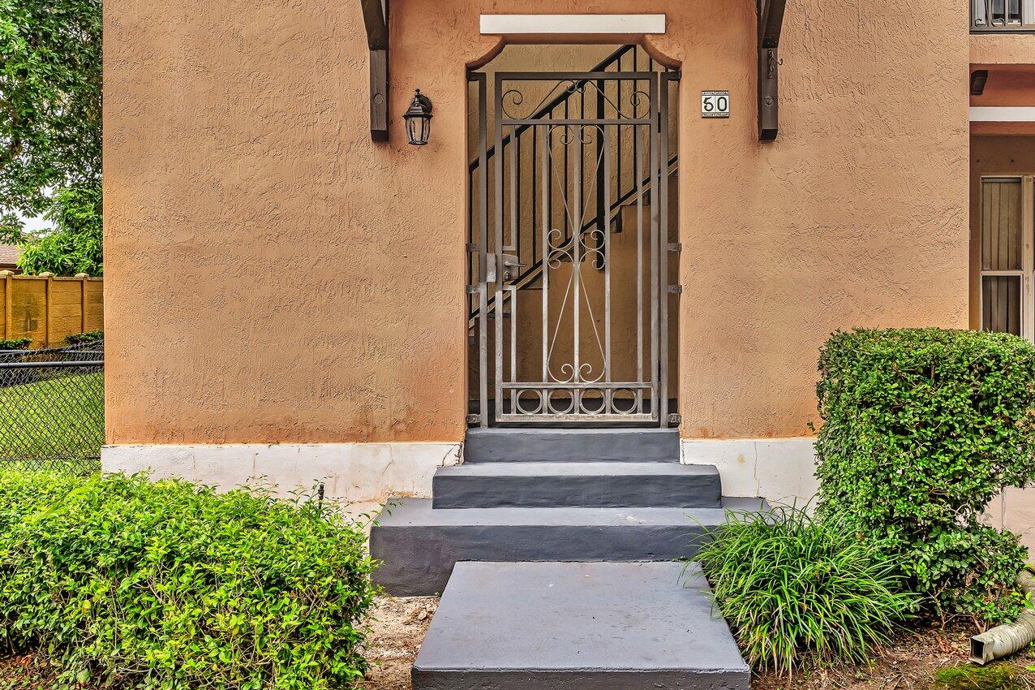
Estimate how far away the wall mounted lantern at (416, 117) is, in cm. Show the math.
Edges: (419, 89), (412, 145)
True size ≈ 35.0 cm
Size in the image = √((419 - 412)² + (145 - 89)²) = 56 px
Focal length ≈ 800 px
Depth = focal length · true size / size in the image = 800 · 35.0 / 56 = 500.0 cm
